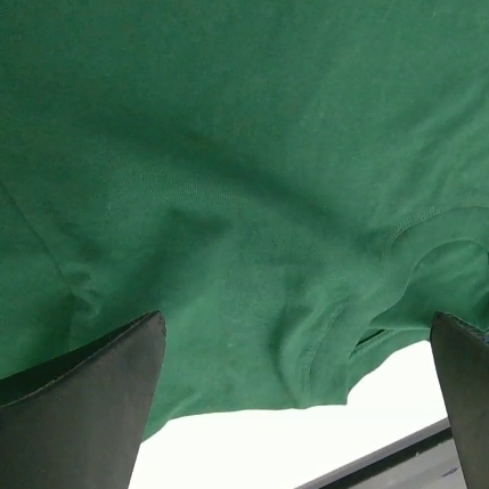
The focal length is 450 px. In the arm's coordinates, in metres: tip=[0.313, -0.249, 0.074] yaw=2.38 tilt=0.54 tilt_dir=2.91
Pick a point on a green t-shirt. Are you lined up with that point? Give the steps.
Green t-shirt: at (276, 160)
Where the gripper would land: (237, 241)
Gap right in the picture ≈ 0.020 m
Gap up in the picture ≈ 0.033 m
Picture right, in the arm's axes = (cos(yaw), sin(yaw)) = (cos(2.38), sin(2.38)) = (-0.724, 0.690)
Picture up, in the arm's axes = (-sin(yaw), cos(yaw)) = (-0.690, -0.724)
Move = gap right × picture right + gap up × picture up = 0.020 × (-0.724, 0.690) + 0.033 × (-0.690, -0.724) = (-0.037, -0.010) m
Target = tip + move = (0.313, -0.249) + (-0.037, -0.010) = (0.276, -0.259) m
Length of the move = √((-0.037)² + (-0.010)²) = 0.038 m
Lined up (within 0.02 m)? 0.038 ≥ 0.02, so no
